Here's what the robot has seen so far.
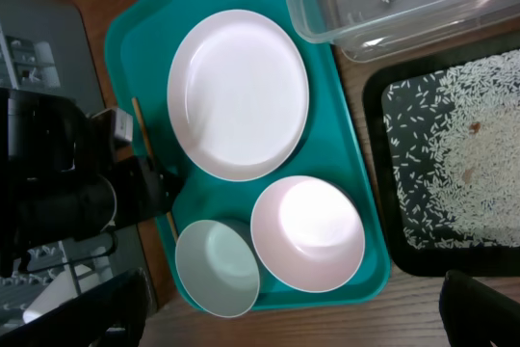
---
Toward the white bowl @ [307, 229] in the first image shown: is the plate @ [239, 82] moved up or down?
down
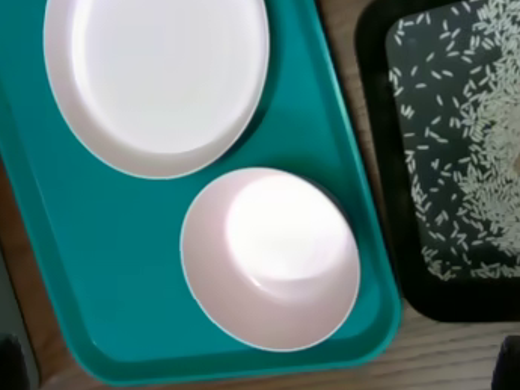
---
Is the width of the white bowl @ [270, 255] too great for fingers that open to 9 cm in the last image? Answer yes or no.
Yes
